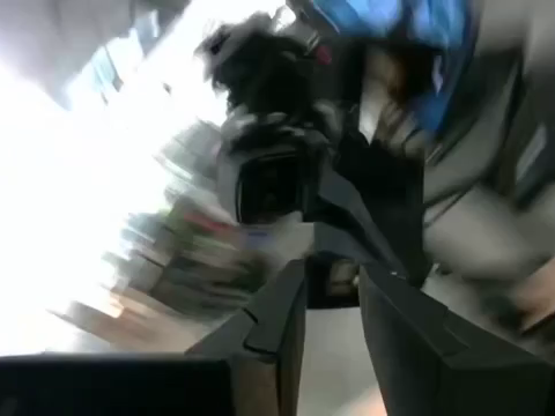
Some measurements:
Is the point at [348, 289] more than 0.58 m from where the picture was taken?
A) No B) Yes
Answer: A) No
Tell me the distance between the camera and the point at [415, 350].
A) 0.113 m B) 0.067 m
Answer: B) 0.067 m
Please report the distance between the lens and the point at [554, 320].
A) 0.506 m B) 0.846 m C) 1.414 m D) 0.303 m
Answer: A) 0.506 m
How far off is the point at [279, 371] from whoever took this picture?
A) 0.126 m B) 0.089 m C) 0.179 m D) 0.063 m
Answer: D) 0.063 m
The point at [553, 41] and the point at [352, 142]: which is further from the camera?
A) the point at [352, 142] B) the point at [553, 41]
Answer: B) the point at [553, 41]
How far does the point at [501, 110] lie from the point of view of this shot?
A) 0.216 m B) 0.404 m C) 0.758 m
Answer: C) 0.758 m
